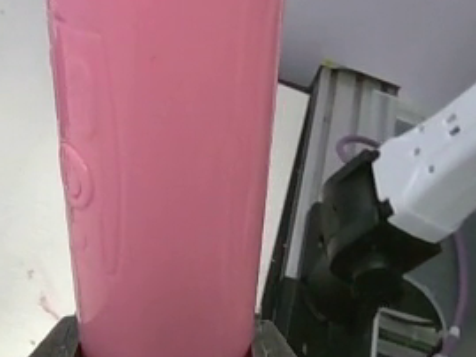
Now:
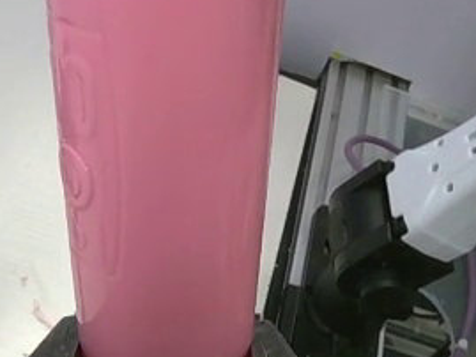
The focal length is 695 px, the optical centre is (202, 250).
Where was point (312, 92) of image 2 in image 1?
[305, 98]
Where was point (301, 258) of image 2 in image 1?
[297, 253]
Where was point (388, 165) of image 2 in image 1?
[374, 153]
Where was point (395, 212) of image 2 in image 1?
[381, 197]
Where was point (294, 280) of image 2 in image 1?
[290, 272]
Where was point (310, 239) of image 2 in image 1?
[305, 234]
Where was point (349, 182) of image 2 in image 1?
[339, 172]
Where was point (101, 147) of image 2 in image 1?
moved
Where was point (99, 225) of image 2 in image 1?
moved
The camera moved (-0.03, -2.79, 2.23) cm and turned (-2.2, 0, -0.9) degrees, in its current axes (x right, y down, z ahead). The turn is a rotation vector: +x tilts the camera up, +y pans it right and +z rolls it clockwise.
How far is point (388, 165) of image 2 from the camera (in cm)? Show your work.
Same point in image 1: (374, 153)
Lens distortion: small
Corrected for the turn = (374, 153) rotated by (2.2, 0, 0.9) degrees = (377, 128)
Parallax in y = 128 − 165 = -37 px
Pixels from centre = 128 − 250 = -122 px
Depth = (focal length × move down − pixels from centre × move ahead) / parallax = (695 × (-2.79) − (-122) × 2.23) / (-37) = (-1939.05 − (-272.06)) / (-37) = -1666.99 / (-37) = 45.1 cm
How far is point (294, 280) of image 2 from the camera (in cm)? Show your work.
Same point in image 1: (290, 272)
Lens distortion: small
Corrected for the turn = (290, 272) rotated by (2.2, 0, 0.9) degrees = (290, 247)
Parallax in y = 247 − 280 = -33 px
Pixels from centre = 247 − 250 = -3 px
Depth = (focal length × move down − pixels from centre × move ahead) / parallax = (695 × (-2.79) − (-3) × 2.23) / (-33) = (-1939.05 − (-6.69)) / (-33) = -1932.36 / (-33) = 58.6 cm
